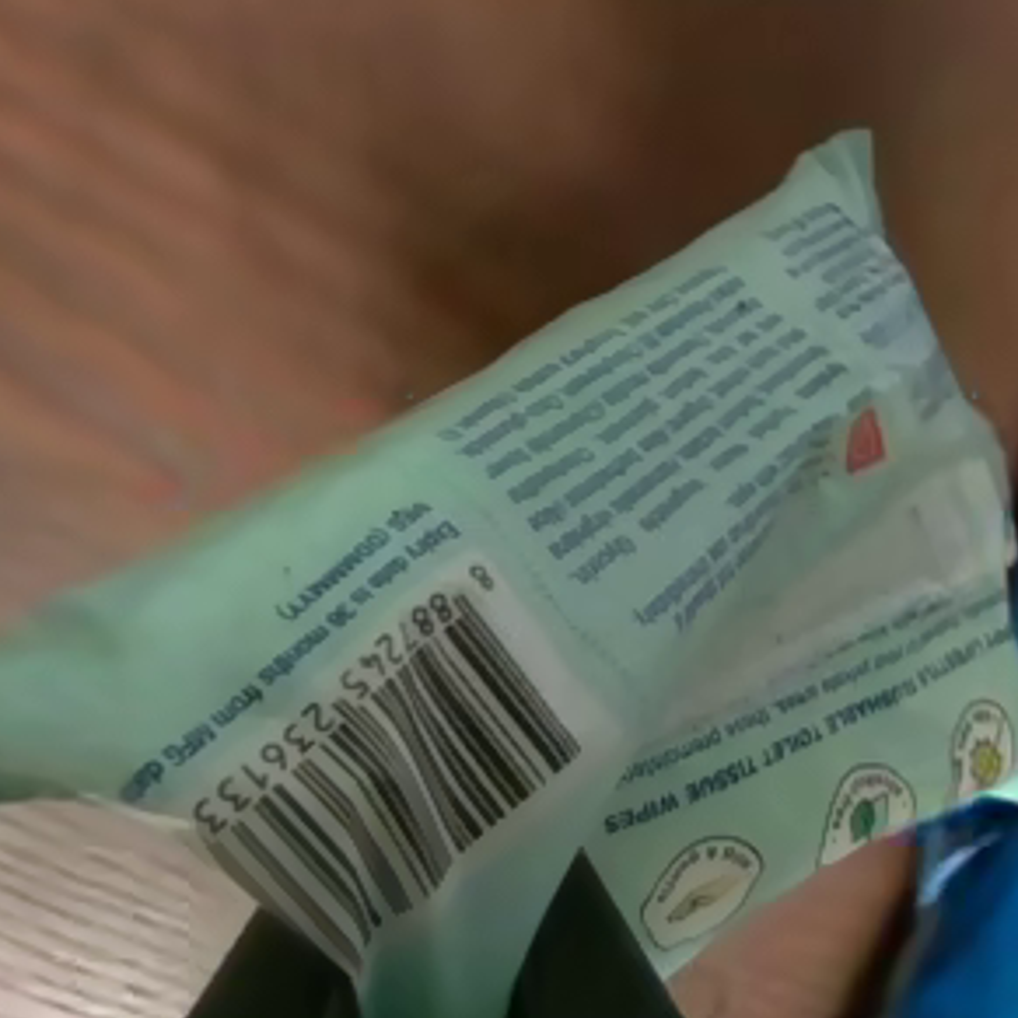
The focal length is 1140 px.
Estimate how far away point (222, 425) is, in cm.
19.9
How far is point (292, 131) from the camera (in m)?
0.20
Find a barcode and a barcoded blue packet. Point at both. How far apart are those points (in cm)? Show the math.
Barcode: pixel (439, 750), depth ≈ 7.0 cm
Barcoded blue packet: pixel (603, 624), depth ≈ 7.6 cm
Offset in the image plane ≈ 1.3 cm
Depth offset = 7.6 - 7.0 = 0.6 cm
Distance = √(offset in the image plane² + depth offset²) = √(1.3² + 0.6²) = 1.4 cm
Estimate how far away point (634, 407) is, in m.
0.09
